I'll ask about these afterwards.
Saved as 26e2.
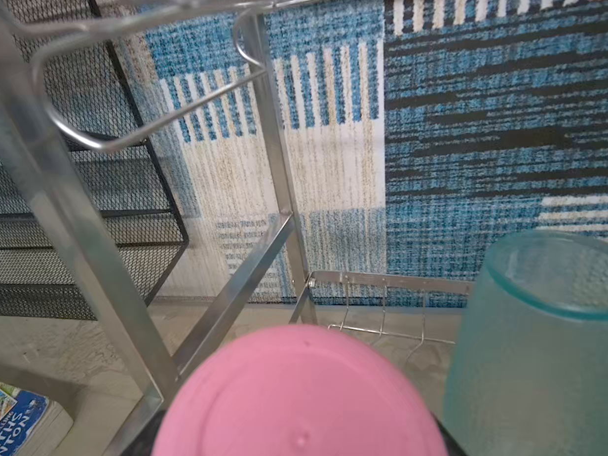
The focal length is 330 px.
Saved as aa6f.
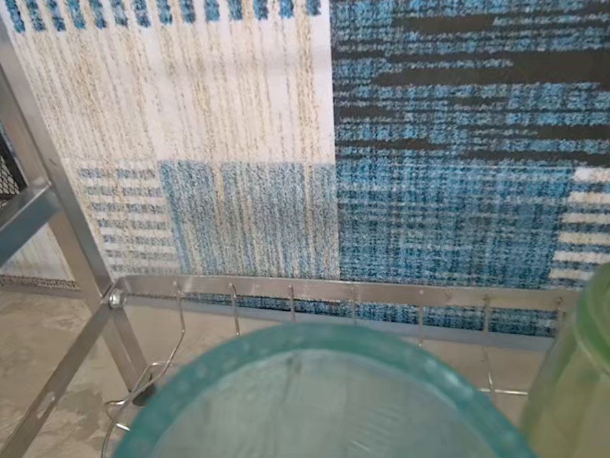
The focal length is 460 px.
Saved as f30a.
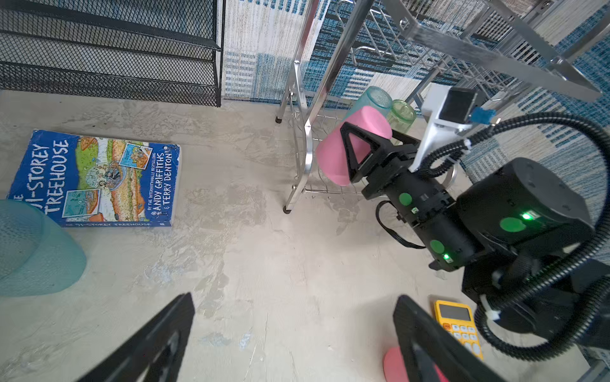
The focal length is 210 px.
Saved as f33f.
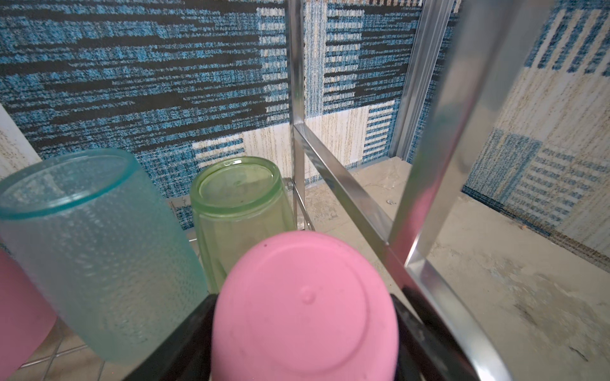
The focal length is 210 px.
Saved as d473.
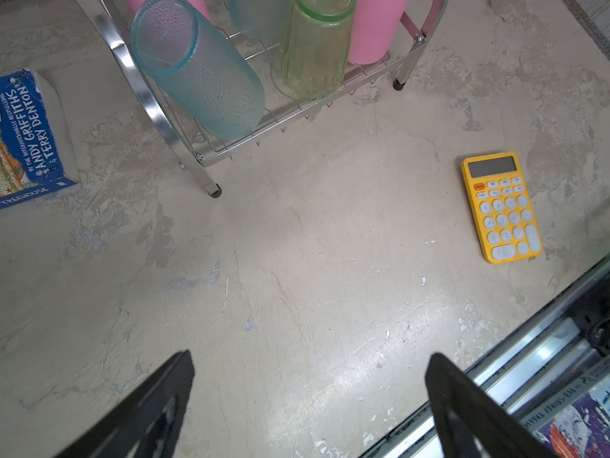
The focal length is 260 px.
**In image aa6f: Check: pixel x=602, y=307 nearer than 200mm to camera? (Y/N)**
Y

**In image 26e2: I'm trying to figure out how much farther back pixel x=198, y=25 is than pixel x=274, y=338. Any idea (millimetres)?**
221

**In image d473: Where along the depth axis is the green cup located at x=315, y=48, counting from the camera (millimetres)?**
249

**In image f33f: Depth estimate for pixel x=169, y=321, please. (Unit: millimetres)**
144

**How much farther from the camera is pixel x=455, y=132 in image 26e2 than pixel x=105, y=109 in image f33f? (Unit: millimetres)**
79

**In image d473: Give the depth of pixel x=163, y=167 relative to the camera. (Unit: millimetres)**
330

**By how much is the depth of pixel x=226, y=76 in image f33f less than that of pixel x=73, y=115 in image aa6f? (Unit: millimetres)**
49

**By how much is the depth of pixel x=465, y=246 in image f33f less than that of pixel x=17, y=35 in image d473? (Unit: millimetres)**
59

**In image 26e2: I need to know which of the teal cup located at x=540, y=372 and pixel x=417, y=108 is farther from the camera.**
pixel x=417, y=108

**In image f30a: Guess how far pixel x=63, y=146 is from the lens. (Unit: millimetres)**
322

